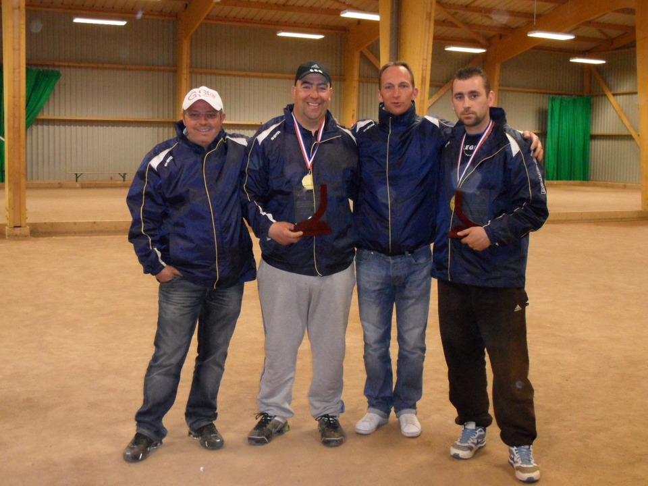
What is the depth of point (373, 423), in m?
3.67
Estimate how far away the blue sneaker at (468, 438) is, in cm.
346.0
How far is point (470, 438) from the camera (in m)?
3.40
